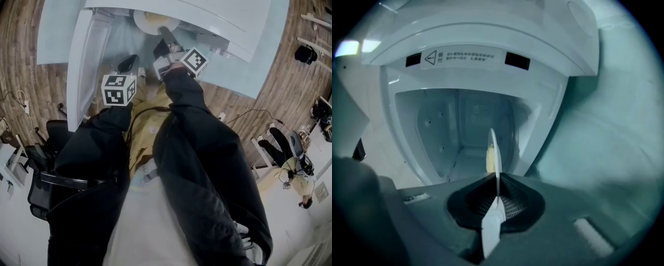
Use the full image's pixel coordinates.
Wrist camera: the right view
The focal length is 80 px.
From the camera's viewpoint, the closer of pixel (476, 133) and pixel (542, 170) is pixel (542, 170).
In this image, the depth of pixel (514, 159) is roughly 13.6 cm.
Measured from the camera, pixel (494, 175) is 9.5 cm away.
